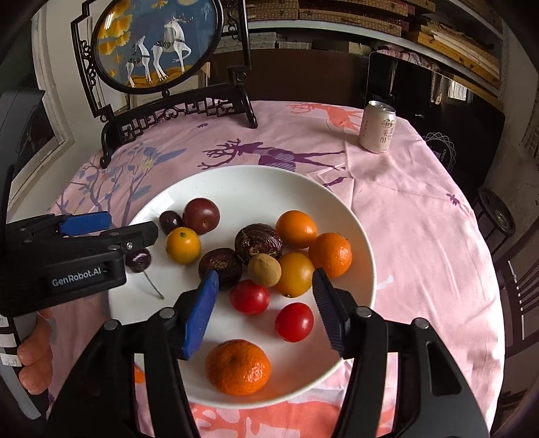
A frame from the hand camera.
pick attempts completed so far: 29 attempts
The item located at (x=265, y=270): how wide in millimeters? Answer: 25 mm
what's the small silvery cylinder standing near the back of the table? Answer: it looks like a drink can.
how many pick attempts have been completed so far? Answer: 29 attempts have been completed so far.
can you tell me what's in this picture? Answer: a robot gripper is reaching over a big white bowl of assorted round fruit on a table with a pink patterned cloth, with a drink can and a framed oval picture of pale horses behind it.
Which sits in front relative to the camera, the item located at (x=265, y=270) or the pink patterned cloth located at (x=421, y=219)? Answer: the item located at (x=265, y=270)
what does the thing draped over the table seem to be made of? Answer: printed fabric
